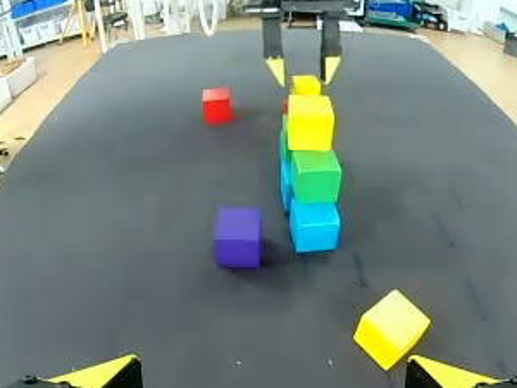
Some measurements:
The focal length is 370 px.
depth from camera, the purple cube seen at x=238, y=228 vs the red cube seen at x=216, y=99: closer
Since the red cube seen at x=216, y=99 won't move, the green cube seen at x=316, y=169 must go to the left in the image to meet it.
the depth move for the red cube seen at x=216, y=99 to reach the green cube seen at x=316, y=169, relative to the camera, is closer
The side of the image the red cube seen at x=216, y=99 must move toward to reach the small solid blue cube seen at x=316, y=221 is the right.
